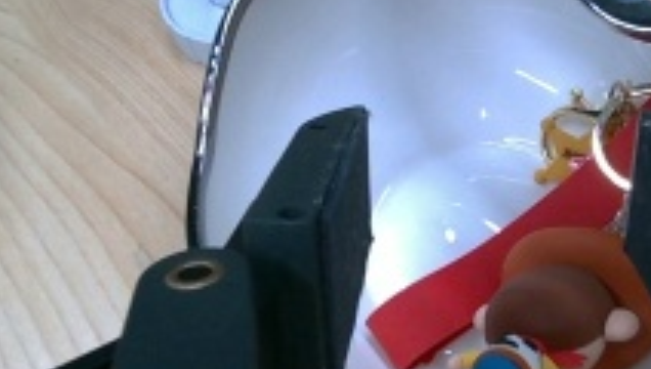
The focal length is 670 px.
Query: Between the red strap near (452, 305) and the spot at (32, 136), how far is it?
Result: Somewhere around 18.0 cm.
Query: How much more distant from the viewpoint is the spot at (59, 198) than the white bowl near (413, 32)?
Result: That's about 8.2 cm.
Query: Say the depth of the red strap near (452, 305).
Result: Depth: 17.7 cm.
